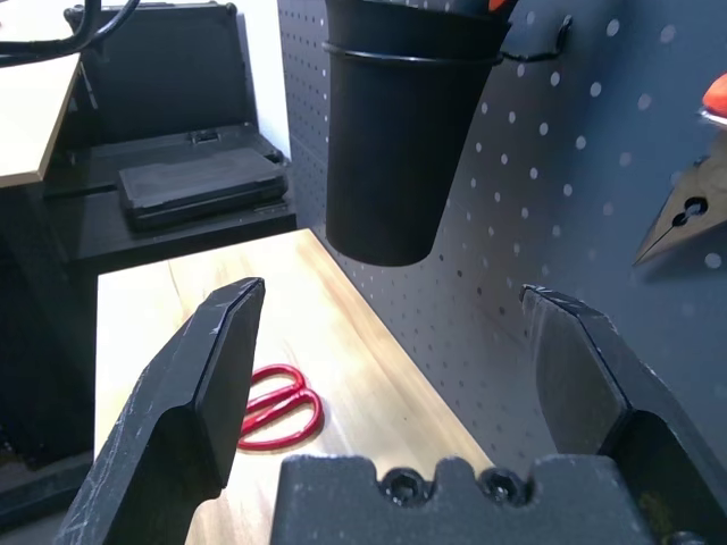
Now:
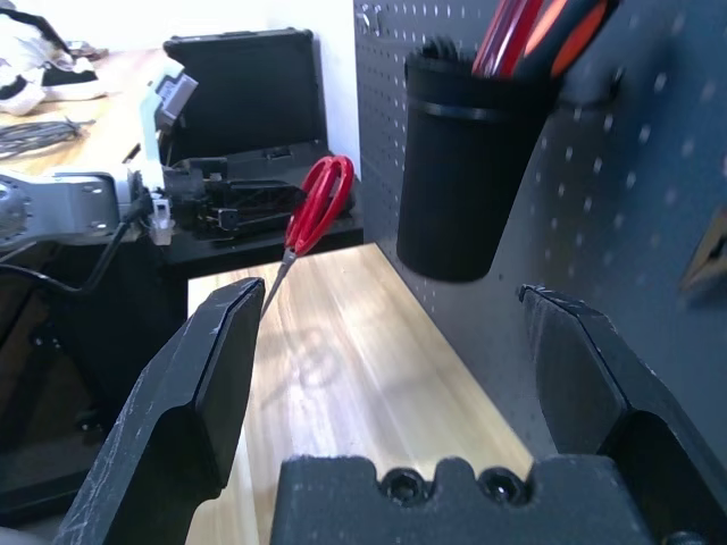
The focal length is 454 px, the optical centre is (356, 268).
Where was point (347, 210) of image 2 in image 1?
[279, 195]
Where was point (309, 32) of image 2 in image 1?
[232, 5]
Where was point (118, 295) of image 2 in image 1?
[20, 296]
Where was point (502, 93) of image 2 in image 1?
[440, 36]
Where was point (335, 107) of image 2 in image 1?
[263, 86]
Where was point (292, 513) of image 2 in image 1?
on the gripper
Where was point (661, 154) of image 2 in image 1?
[614, 113]
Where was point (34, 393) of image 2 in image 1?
out of view
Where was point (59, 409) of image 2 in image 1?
out of view
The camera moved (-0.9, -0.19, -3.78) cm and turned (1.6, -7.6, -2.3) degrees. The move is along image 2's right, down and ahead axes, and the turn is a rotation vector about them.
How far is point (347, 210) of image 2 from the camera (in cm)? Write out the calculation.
In image 1: (279, 195)
Lens distortion: small
Without the rotation = (279, 195) rotated by (-1.6, 7.6, 2.3) degrees = (343, 207)
Shift in x = 343 - 347 = -4 px, too small to triangulate
Depth by eye ~ 105.7 cm
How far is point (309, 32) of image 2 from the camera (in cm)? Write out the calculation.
In image 1: (232, 5)
Lens distortion: small
Without the rotation = (232, 5) rotated by (-1.6, 7.6, 2.3) degrees = (306, 25)
Shift in y = 25 - 32 = -7 px, too small to triangulate
Depth by eye ~ 147.9 cm
